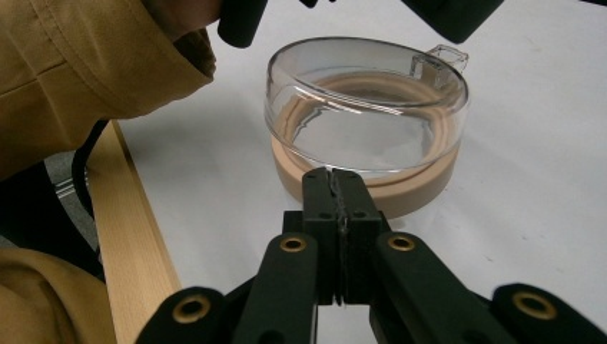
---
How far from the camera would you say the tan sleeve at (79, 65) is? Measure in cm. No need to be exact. 18 centimeters
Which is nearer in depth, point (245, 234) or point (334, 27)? point (245, 234)
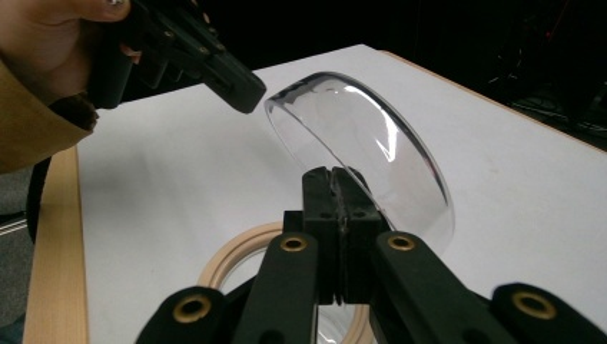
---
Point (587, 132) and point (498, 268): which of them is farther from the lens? point (587, 132)
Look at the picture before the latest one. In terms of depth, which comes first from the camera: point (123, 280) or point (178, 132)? point (123, 280)
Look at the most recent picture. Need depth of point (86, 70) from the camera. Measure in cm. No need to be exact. 24 centimeters
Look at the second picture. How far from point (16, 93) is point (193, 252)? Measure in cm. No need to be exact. 17 centimeters
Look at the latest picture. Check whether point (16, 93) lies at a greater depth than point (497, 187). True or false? false
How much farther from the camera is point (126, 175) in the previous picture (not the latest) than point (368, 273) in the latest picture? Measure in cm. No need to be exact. 19 centimeters
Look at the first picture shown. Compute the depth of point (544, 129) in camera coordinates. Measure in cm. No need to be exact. 24 centimeters
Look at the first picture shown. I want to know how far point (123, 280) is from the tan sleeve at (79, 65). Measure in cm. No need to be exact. 14 centimeters
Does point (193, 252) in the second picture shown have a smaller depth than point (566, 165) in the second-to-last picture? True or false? false
